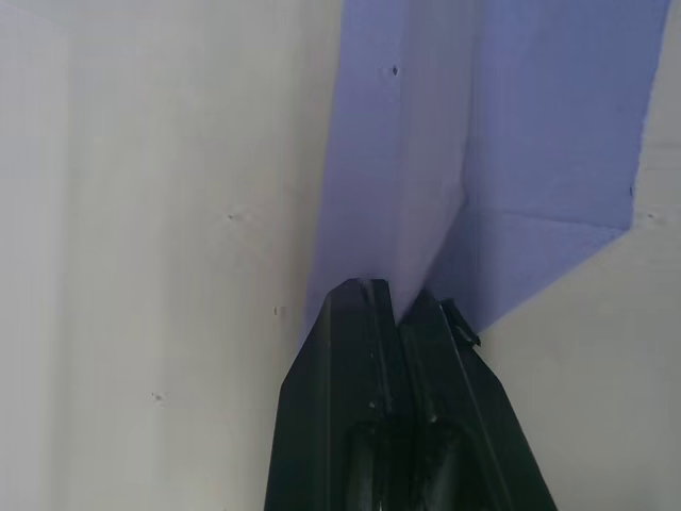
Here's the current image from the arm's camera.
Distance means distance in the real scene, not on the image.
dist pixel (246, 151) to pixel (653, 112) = 93 millimetres
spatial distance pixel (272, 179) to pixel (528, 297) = 66 millimetres
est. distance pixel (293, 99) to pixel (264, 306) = 52 millimetres
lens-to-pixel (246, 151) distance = 106 millimetres
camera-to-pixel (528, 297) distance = 91 millimetres
